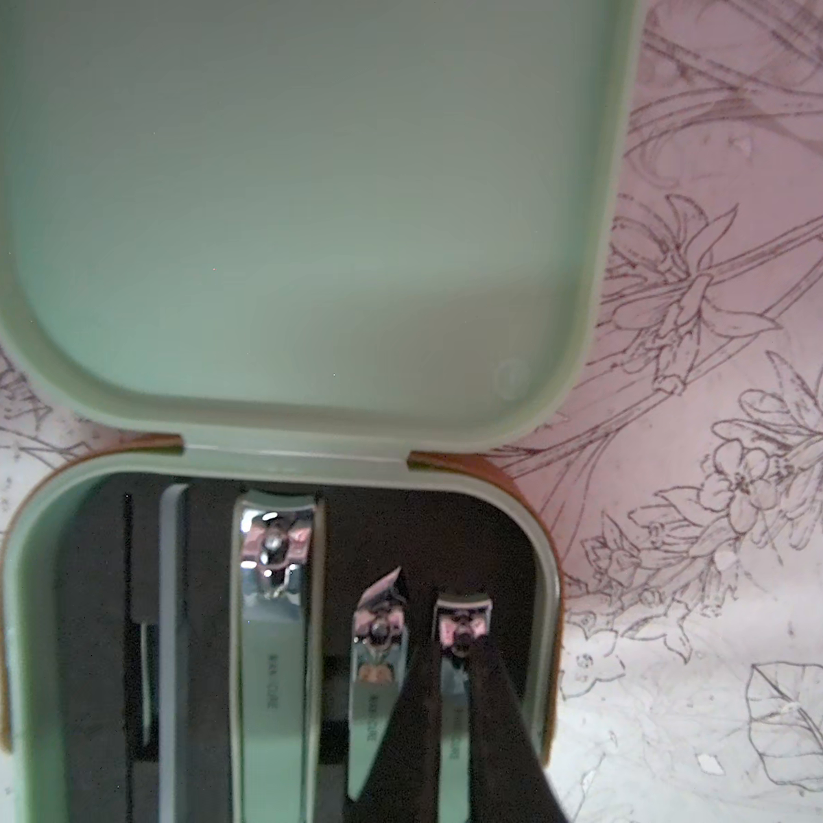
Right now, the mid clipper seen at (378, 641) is 0.7 inches from the gripper tips.
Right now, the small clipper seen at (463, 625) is 0.3 inches from the gripper tips.
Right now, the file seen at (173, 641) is 2.3 inches from the gripper tips.
